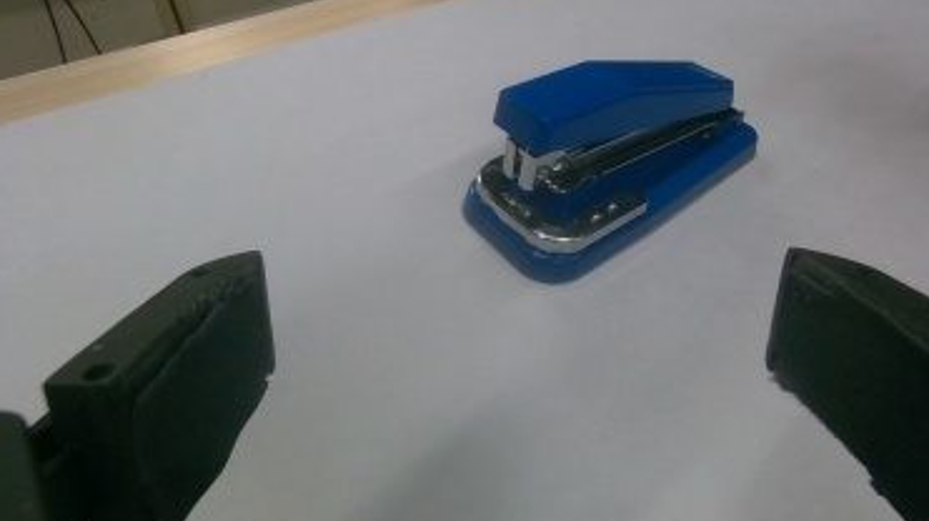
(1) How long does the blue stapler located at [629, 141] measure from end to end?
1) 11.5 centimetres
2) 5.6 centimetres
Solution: 1
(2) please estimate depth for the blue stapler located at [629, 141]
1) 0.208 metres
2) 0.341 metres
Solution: 1
